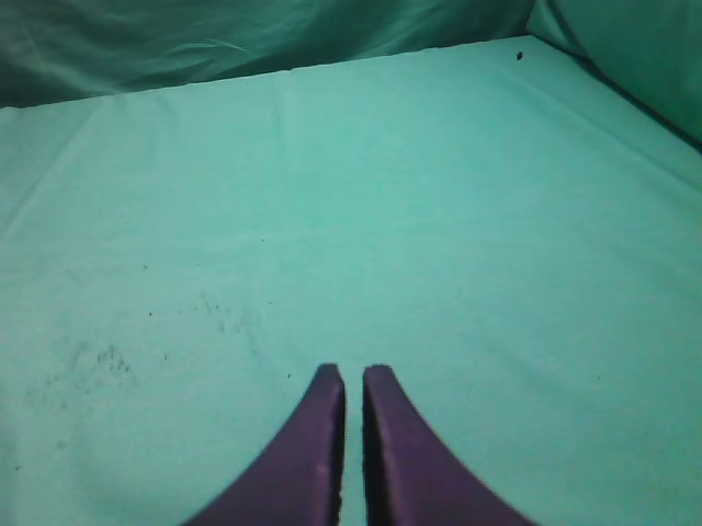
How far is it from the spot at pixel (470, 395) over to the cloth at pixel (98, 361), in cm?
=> 22.0 cm
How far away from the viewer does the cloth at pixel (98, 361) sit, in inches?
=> 12.9 in
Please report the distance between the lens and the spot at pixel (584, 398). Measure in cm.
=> 26.7 cm
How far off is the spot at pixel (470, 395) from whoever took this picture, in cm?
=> 27.7 cm
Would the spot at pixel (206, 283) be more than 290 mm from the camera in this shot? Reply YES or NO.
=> YES
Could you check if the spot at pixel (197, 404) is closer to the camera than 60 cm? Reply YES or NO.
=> YES
